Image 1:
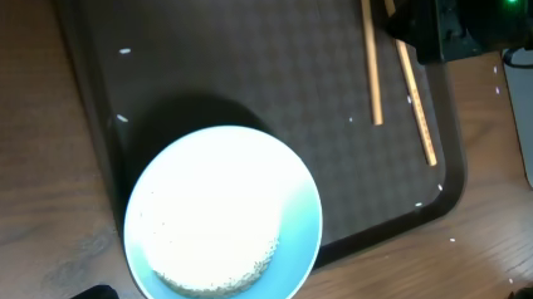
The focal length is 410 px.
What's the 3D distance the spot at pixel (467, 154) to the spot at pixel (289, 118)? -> 202 mm
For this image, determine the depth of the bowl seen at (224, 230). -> 279 mm
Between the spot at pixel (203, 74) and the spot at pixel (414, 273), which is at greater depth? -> the spot at pixel (414, 273)
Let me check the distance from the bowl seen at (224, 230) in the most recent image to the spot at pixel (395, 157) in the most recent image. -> 167 mm
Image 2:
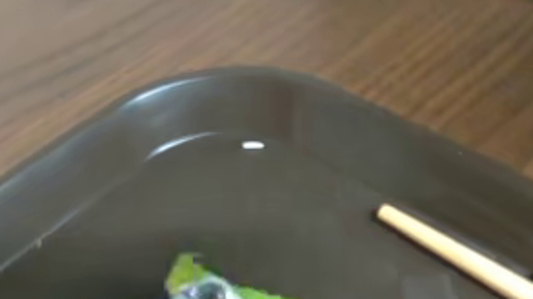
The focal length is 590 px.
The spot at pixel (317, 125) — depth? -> 185 mm
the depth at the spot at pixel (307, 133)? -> 186 mm
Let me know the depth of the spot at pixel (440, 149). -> 162 mm
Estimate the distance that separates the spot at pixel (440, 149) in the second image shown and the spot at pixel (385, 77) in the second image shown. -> 55 mm
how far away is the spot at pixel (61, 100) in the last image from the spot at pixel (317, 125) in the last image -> 95 mm
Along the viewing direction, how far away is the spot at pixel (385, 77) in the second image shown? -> 210 mm
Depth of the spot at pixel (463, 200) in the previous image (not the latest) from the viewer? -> 386 mm
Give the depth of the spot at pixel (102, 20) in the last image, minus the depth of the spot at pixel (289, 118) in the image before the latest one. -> -65 mm
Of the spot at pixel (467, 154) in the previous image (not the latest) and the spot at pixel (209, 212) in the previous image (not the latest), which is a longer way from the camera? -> the spot at pixel (467, 154) in the previous image (not the latest)
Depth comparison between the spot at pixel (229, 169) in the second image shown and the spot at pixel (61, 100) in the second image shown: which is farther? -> the spot at pixel (61, 100) in the second image shown
